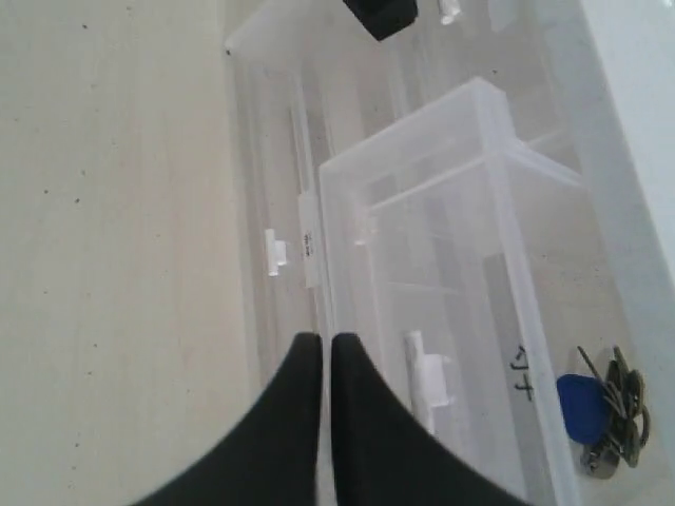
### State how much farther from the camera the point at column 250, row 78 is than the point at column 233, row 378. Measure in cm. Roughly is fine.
9 centimetres more distance.

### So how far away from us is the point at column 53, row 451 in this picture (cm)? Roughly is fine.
24 centimetres or so.

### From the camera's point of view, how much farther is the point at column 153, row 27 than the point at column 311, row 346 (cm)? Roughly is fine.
25 centimetres behind.

